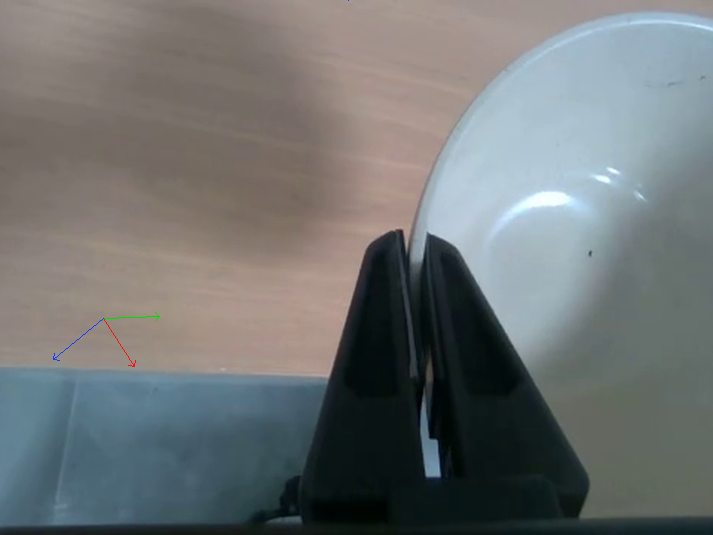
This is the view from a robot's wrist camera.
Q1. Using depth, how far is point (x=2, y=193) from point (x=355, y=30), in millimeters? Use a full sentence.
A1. The distance of point (x=2, y=193) from point (x=355, y=30) is about 212 mm.

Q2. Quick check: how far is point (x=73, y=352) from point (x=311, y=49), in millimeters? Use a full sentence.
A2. The 3D distance between point (x=73, y=352) and point (x=311, y=49) comes to 207 mm.

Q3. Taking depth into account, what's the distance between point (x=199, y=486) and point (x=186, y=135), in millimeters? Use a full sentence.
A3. The 3D distance between point (x=199, y=486) and point (x=186, y=135) comes to 775 mm.

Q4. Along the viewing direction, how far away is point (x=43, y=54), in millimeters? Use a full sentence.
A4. The camera's distance to point (x=43, y=54) comes out to 238 mm.

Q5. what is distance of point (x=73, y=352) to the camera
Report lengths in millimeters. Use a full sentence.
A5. Looking through the camera, point (x=73, y=352) is about 220 mm away.

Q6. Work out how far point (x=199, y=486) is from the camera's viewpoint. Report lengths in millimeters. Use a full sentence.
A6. From the viewpoint of this photo, point (x=199, y=486) is 852 mm away.

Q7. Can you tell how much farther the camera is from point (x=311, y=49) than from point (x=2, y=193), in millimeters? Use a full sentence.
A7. The offset in depth of point (x=311, y=49) relative to point (x=2, y=193) is 72 mm.

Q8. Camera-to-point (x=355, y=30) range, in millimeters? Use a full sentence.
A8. Along the camera's viewing axis, point (x=355, y=30) is 304 mm out.

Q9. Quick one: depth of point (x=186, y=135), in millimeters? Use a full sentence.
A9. By my estimate, point (x=186, y=135) is 251 mm from the camera.

